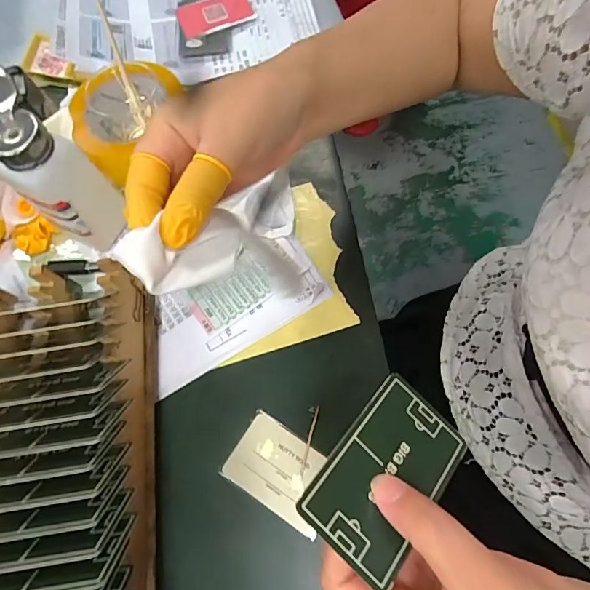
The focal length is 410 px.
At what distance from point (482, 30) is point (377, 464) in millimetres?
344

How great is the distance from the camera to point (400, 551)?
6.91 inches

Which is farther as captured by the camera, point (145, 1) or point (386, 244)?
point (386, 244)

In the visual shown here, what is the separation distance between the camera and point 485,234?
1.181 meters

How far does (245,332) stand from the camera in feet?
1.169

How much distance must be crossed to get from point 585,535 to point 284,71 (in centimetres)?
44.7

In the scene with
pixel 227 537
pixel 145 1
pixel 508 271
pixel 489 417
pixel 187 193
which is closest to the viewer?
pixel 187 193

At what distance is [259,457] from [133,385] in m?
0.115

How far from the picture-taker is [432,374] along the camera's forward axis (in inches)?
19.27

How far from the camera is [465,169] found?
125.3 centimetres

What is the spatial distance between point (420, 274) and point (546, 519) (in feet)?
2.773

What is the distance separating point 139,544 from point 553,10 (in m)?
0.428

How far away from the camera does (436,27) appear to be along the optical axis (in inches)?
12.18

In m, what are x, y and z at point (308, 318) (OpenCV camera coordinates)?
(0.012, 0.021, 0.359)

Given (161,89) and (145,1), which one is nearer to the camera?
(161,89)

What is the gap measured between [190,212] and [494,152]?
131.0 centimetres

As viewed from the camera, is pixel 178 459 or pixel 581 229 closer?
pixel 581 229

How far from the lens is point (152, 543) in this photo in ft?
0.944

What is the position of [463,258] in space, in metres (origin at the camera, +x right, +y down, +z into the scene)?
(0.491, -0.104, 1.165)

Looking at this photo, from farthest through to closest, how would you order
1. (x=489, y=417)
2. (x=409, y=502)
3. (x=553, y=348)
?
(x=489, y=417), (x=553, y=348), (x=409, y=502)

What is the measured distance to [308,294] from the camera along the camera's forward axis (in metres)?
0.366

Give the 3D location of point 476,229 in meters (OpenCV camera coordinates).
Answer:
(0.535, -0.192, 1.183)

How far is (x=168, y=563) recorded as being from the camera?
0.299 m
